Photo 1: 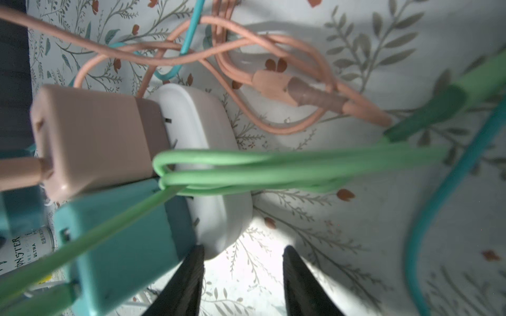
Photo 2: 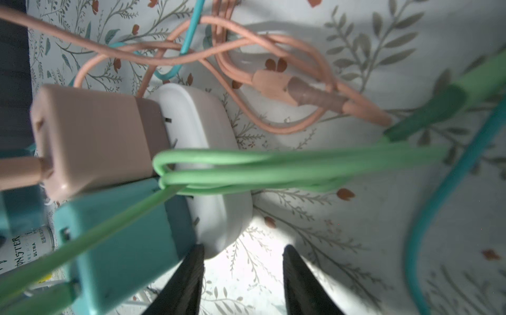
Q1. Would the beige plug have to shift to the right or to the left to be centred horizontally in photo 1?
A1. right

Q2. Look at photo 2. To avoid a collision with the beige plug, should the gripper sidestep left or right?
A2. right

